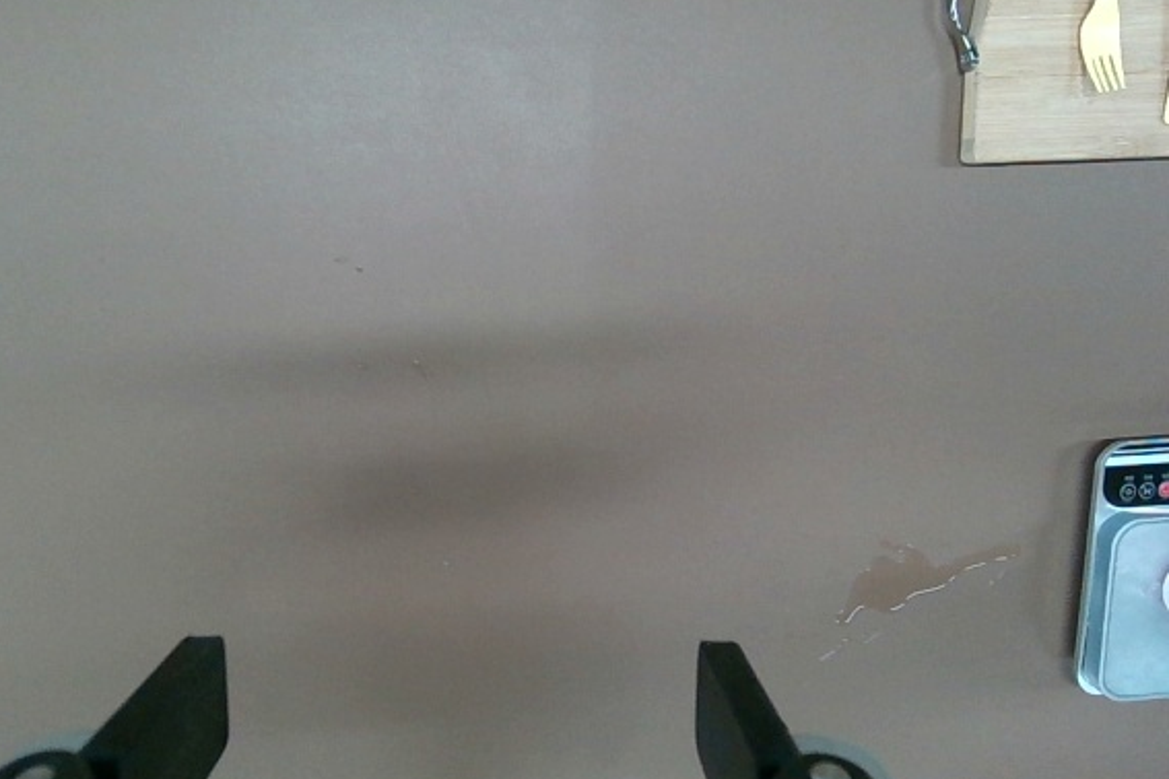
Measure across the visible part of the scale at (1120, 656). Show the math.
Real size ≈ 19.8 cm
Edge pixels: (1121, 442), (1121, 699)
Apparent size = 699 - 442 = 257 px
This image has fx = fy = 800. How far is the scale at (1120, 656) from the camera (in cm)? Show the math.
Distance = focal length × real size / apparent size = 800 × 19.8 / 257 = 61.6 cm
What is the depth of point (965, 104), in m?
0.529
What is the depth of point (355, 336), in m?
0.532
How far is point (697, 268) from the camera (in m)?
0.541
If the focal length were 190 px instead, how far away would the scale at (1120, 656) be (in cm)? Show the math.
Distance = focal length × real size / apparent size = 190 × 19.8 / 257 = 14.6 cm
